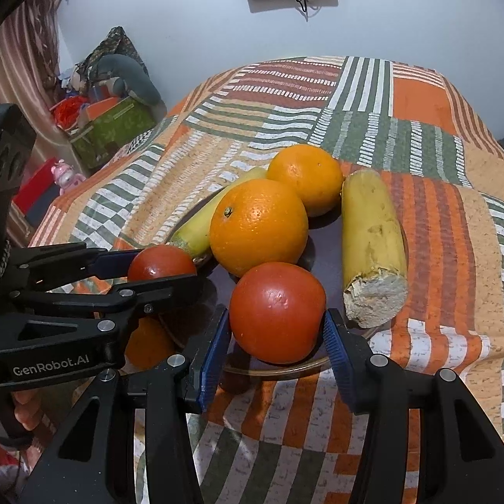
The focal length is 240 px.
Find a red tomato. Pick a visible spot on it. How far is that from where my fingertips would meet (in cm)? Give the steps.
Where the fingertips would meet: at (277, 323), depth: about 12.9 cm
Red tomato: at (278, 300), depth: about 10.2 cm
Ahead = object depth - fingertip depth = 10.2 - 12.9 = -2.7 cm
Right of the fingertips: about 0.0 cm
Down from the fingertips: about -1.8 cm
Total distance = sqrt(ahead^2 + right^2 + down^2) = sqrt((-2.7)^2 + 0.0^2 + (-1.8)^2) = 3.2 cm
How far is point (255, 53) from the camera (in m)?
0.880
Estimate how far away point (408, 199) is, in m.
0.195
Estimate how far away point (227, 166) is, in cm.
26.7
